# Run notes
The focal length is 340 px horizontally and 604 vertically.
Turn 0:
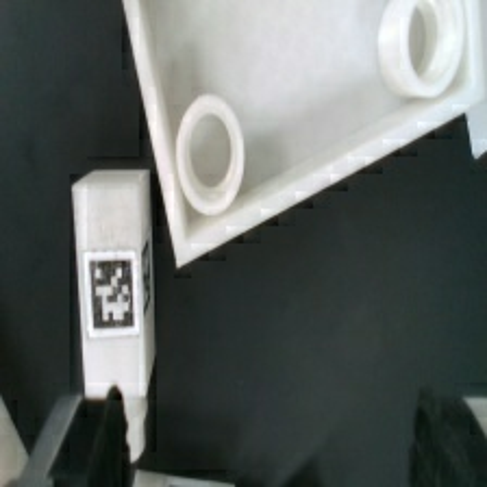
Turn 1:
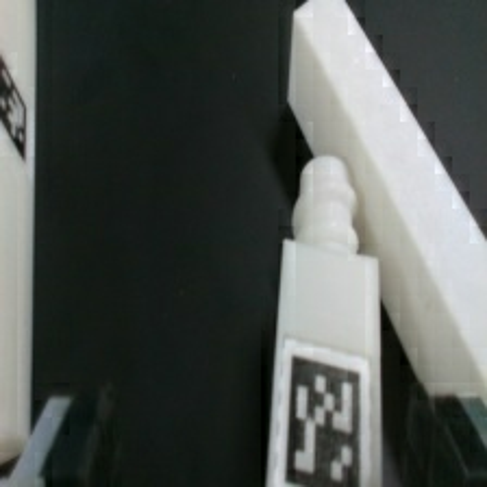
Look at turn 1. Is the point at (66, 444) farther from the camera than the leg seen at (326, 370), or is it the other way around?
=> The leg seen at (326, 370).
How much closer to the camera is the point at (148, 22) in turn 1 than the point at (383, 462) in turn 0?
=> 4.6 centimeters.
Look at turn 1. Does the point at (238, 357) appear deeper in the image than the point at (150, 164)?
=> No.
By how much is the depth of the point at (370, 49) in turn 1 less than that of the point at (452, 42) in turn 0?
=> 3.8 centimeters.
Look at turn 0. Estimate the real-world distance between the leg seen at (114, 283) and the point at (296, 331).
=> About 10.7 centimeters.
